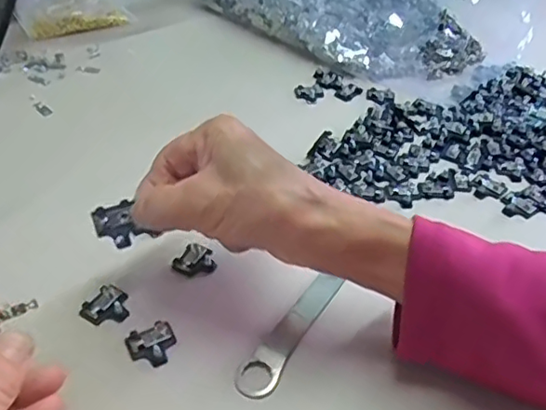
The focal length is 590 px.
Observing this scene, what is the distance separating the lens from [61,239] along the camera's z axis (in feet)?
1.244

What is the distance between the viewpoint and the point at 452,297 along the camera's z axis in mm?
272

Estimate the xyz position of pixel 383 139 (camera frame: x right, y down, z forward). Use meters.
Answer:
(0.086, -0.051, 0.456)

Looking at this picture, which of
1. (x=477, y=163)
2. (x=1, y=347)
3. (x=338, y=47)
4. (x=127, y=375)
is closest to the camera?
(x=1, y=347)

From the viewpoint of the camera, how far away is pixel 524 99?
502mm

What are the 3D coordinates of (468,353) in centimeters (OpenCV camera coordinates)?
(9.5, 7.2, 28.3)

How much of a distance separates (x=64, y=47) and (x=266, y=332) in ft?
1.167

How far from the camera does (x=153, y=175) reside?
327mm

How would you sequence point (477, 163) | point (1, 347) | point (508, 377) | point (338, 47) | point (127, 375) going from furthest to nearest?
1. point (338, 47)
2. point (477, 163)
3. point (127, 375)
4. point (508, 377)
5. point (1, 347)

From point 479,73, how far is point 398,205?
0.204 meters

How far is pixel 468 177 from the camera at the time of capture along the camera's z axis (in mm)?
430

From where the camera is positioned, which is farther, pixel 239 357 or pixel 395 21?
pixel 395 21

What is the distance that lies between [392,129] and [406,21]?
0.193 m

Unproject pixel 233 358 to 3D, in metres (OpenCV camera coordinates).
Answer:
(-0.021, 0.082, 0.318)

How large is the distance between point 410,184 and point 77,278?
0.233 meters

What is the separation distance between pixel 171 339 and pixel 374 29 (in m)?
0.393

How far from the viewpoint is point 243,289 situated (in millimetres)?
352

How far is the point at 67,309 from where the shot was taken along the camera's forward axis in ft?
1.110

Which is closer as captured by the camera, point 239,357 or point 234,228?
point 234,228

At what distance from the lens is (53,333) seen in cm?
32.8

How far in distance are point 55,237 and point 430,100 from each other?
312 millimetres

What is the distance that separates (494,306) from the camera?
10.42 inches

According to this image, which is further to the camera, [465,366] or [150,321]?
[150,321]
